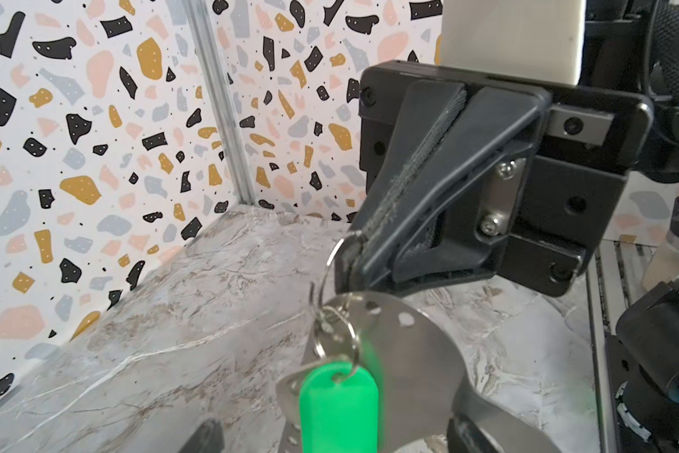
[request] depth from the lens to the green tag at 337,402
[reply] 9.4cm
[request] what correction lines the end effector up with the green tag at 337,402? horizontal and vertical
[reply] right 0.2cm / up 0.9cm
